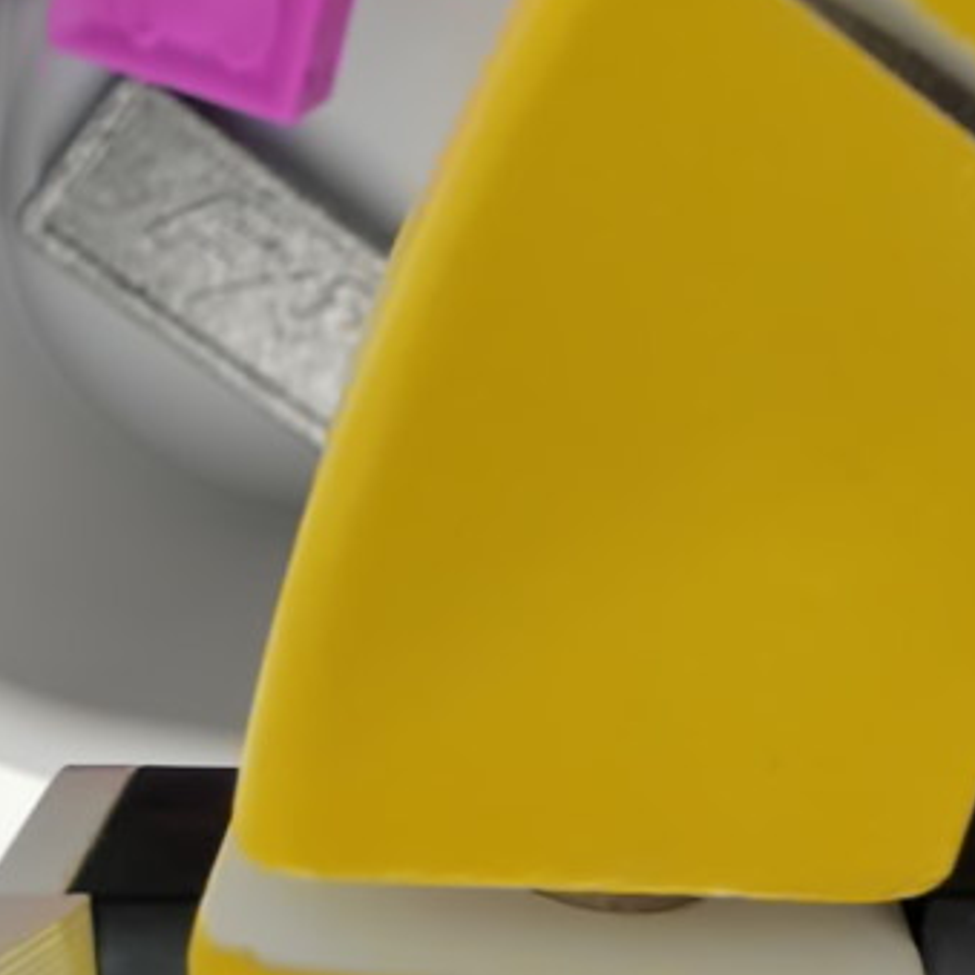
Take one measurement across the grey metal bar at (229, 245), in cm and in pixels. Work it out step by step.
True size ≈ 4.6 cm
Opposite edges: (170, 329), (276, 179)
Apparent size = √((276 - 170)² + (329 - 179)²) = 184 px
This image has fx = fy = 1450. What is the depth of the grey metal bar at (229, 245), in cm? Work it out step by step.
Distance = focal length · true size / apparent size = 1450 · 4.6 / 184 = 36.2 cm
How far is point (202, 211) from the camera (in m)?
0.354
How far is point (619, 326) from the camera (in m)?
0.072
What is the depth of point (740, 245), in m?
0.071
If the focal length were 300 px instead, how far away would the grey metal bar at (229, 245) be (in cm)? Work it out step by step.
Distance = focal length · true size / apparent size = 300 · 4.6 / 184 = 7.5 cm
